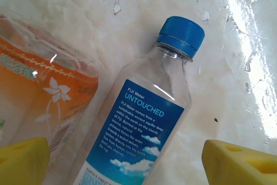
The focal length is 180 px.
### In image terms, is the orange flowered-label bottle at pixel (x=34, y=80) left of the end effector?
yes

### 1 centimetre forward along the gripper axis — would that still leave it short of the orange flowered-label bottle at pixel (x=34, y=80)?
yes

